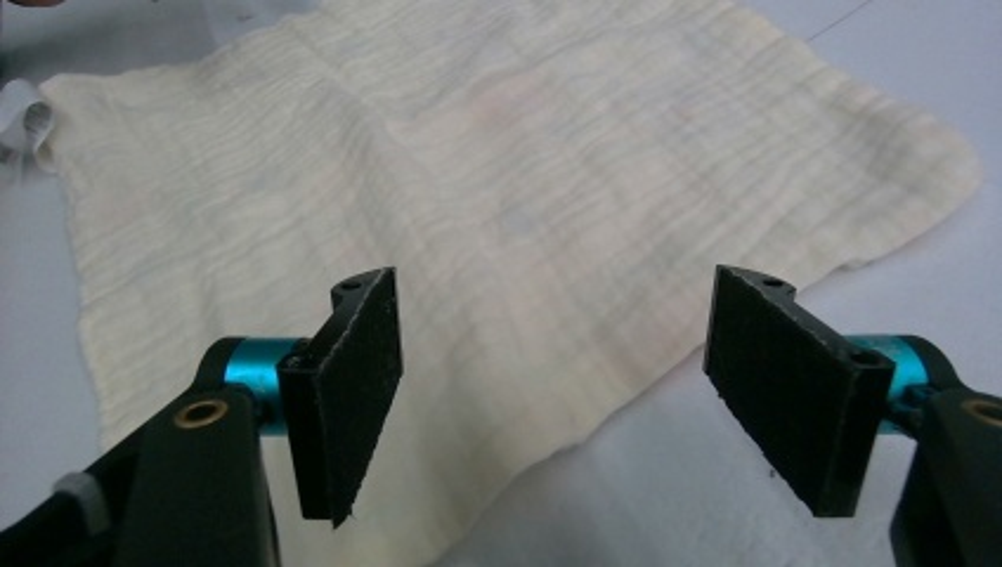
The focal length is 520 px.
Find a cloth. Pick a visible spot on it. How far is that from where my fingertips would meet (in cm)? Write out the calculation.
Where the fingertips would meet: at (540, 313), depth ≈ 11.2 cm
Cloth: at (473, 178), depth ≈ 19.3 cm
Forward = object depth - fingertip depth = 19.3 - 11.2 = 8.1 cm
Right of the fingertips ≈ -1.9 cm
Down from the fingertips ≈ -4.6 cm
Straight-line distance = sqrt(forward^2 + right^2 + down^2) = sqrt(8.1^2 + (-1.9)^2 + (-4.6)^2) = 9.5 cm
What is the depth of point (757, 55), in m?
0.209
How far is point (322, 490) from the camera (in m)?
0.068
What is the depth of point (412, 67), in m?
0.245
